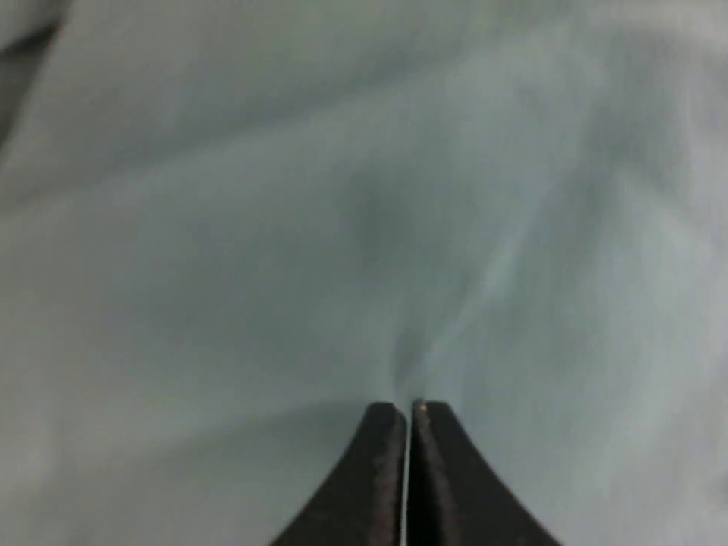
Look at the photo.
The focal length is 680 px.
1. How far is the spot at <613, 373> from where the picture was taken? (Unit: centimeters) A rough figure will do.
around 13 centimeters
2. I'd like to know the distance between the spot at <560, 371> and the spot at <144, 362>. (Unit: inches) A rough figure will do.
around 3 inches
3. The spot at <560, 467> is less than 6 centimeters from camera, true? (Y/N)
N
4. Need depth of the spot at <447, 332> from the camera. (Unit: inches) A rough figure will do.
around 5 inches
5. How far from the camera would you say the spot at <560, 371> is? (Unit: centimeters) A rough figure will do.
around 13 centimeters
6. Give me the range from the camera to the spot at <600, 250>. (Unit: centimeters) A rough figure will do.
around 12 centimeters
